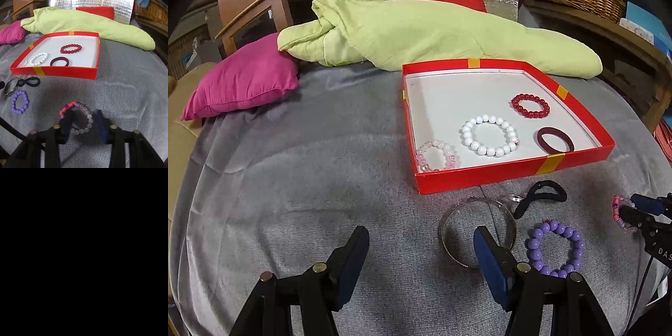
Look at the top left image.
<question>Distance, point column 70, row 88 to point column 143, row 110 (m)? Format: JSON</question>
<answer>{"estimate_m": 0.160}</answer>
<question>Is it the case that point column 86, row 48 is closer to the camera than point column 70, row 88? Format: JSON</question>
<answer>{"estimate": false}</answer>
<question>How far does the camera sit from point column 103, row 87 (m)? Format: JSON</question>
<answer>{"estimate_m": 0.155}</answer>
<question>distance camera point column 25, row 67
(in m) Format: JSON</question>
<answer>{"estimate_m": 0.156}</answer>
